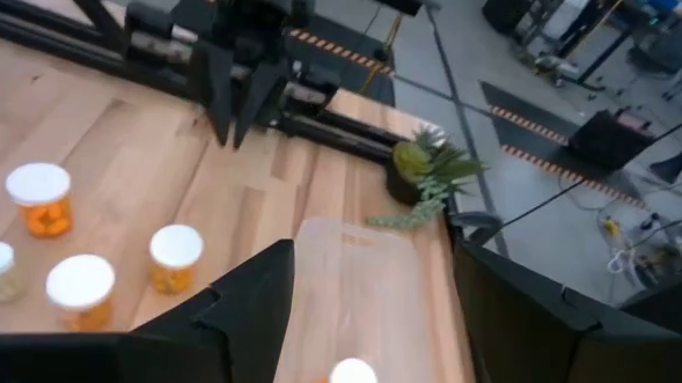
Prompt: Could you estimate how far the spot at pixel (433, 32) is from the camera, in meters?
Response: about 3.587 meters

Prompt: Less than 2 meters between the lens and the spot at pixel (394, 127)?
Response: yes

